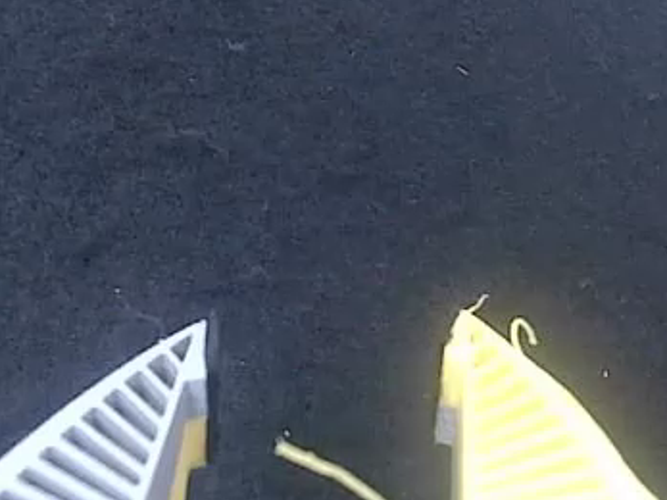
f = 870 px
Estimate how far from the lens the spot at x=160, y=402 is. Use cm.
11.7 centimetres.
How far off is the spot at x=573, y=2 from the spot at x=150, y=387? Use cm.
21.6 centimetres.
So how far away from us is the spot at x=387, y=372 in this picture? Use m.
0.205 metres.
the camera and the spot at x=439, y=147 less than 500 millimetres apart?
Yes.
